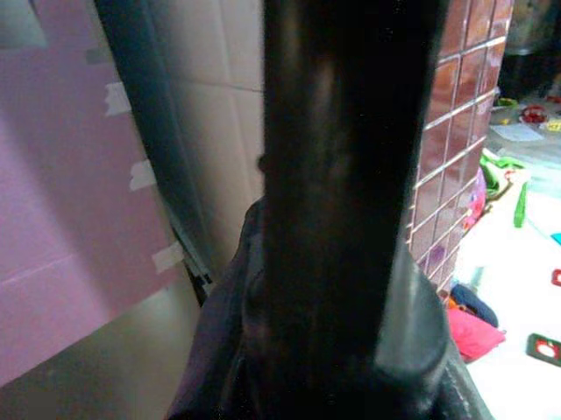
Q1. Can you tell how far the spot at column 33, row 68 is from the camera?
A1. The z-distance from the camera to the spot at column 33, row 68 is 14.8 in.

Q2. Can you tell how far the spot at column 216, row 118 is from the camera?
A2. The z-distance from the camera to the spot at column 216, row 118 is 20.4 in.

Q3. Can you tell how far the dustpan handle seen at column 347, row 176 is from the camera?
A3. The z-distance from the camera to the dustpan handle seen at column 347, row 176 is 2.0 in.

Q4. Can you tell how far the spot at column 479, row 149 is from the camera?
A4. The z-distance from the camera to the spot at column 479, row 149 is 16.0 in.

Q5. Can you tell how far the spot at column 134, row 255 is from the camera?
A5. The z-distance from the camera to the spot at column 134, row 255 is 20.3 in.

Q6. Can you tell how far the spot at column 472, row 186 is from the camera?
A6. The z-distance from the camera to the spot at column 472, row 186 is 17.0 in.

